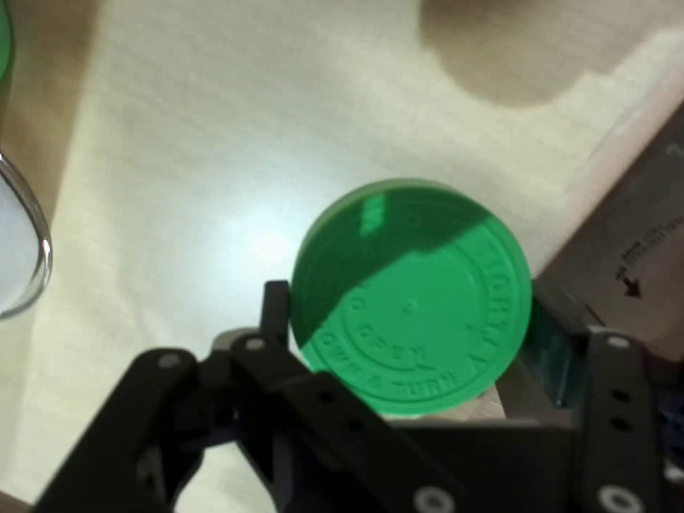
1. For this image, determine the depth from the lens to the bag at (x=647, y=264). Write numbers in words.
Two hundred eighty-two millimetres
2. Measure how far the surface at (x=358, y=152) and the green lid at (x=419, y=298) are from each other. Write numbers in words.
One hundred thirty-eight millimetres
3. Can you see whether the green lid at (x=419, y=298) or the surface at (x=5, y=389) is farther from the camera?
The surface at (x=5, y=389)
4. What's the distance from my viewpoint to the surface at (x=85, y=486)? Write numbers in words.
Seventy-seven millimetres
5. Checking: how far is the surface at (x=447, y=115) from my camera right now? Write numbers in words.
Two hundred sixty-one millimetres
